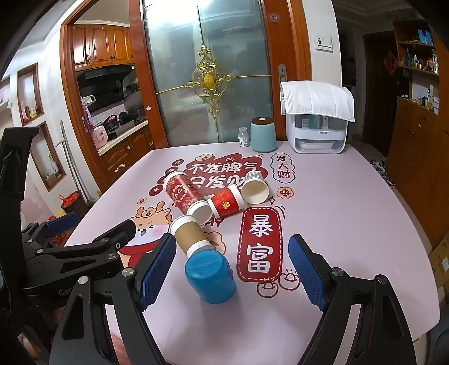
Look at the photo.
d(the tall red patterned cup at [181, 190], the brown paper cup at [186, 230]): 5.2 in
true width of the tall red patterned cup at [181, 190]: 2.6 in
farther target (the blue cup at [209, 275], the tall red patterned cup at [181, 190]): The tall red patterned cup
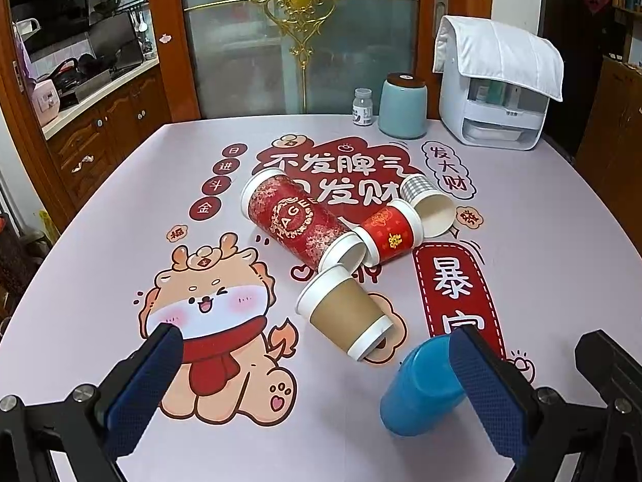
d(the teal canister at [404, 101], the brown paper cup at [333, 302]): 20.0 in
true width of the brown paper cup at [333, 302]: 2.3 in
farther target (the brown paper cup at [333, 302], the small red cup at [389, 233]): The small red cup
